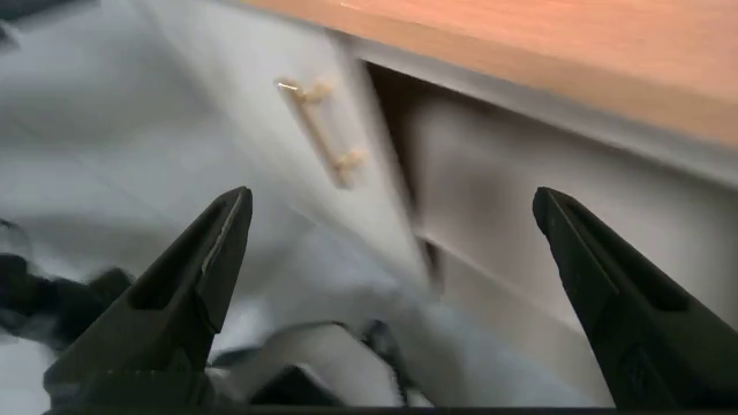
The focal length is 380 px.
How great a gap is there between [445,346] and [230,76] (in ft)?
2.290

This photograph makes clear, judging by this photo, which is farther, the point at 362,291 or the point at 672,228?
the point at 362,291

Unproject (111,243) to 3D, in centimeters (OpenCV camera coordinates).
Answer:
(-45.7, 6.5, 67.1)

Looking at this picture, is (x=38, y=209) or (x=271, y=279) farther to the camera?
(x=271, y=279)

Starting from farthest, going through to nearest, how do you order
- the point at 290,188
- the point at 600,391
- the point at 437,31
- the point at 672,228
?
the point at 290,188 → the point at 600,391 → the point at 672,228 → the point at 437,31

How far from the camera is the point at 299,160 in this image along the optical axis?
1.990ft

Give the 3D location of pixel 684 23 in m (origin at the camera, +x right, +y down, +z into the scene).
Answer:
(0.123, -0.071, 0.145)

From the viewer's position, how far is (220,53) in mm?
441

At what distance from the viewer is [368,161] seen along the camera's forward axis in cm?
41.5

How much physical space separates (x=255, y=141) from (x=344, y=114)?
1.267 feet

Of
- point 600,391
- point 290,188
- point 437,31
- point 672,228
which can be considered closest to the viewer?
point 437,31

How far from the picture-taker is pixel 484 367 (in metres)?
0.803

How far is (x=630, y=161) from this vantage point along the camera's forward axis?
20.30 inches

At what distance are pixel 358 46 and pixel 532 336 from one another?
0.625 metres

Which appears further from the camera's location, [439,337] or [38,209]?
[439,337]

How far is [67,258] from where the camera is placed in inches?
24.62

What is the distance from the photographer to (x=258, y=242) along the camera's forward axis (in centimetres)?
92.8

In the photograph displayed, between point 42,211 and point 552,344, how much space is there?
2.829 feet

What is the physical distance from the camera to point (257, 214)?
0.882 m

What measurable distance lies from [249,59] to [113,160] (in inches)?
14.03

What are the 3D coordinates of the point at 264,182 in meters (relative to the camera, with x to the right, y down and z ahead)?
(-0.231, -0.055, 0.852)

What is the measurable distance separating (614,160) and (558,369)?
1.213 ft

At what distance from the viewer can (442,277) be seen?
2.410ft
